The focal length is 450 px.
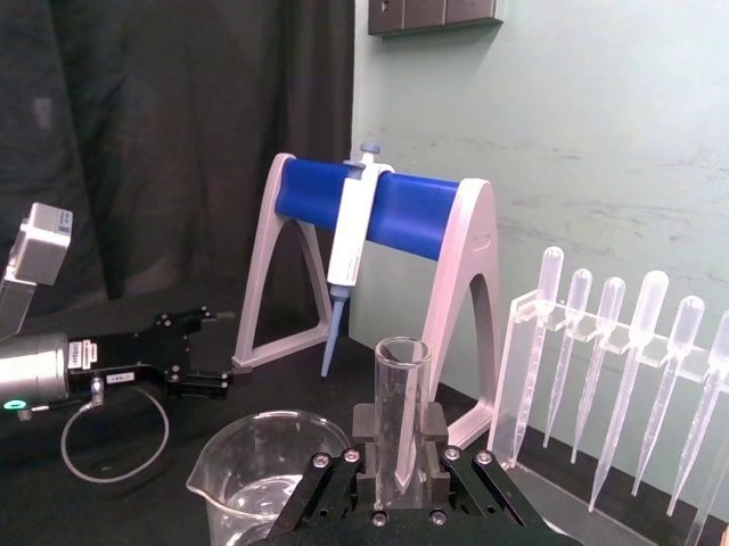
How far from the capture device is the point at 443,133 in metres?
0.834

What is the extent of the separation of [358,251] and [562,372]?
0.208 meters

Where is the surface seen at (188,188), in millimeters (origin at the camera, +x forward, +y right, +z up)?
(824, -323, 158)

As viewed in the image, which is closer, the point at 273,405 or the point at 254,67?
the point at 273,405

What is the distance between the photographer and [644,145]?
622mm

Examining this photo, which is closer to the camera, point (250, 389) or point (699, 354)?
point (699, 354)

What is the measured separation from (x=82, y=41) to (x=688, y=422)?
1.056 metres

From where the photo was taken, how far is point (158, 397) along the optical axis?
52.4cm

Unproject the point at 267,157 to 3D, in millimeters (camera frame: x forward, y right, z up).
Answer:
(884, -191, 230)

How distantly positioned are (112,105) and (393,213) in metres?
0.549

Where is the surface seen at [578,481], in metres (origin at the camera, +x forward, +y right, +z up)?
(0.419, 0.202, -0.196)

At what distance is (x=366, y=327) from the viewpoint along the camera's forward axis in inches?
44.81

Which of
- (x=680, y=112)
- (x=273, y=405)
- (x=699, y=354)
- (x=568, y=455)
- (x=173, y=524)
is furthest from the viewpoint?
(x=680, y=112)

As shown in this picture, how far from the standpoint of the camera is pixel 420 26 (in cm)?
77.1

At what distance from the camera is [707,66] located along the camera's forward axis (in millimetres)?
557

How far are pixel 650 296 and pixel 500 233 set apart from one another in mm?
520

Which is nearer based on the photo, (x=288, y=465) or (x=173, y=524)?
(x=288, y=465)

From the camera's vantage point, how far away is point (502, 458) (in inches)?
16.38

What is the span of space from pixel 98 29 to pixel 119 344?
52.9 cm

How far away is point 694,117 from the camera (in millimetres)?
578

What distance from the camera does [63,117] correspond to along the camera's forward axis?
0.656 m

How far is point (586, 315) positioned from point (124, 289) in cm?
76.7

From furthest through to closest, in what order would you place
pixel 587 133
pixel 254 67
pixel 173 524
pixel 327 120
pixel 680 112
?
pixel 327 120 > pixel 254 67 > pixel 587 133 > pixel 680 112 > pixel 173 524
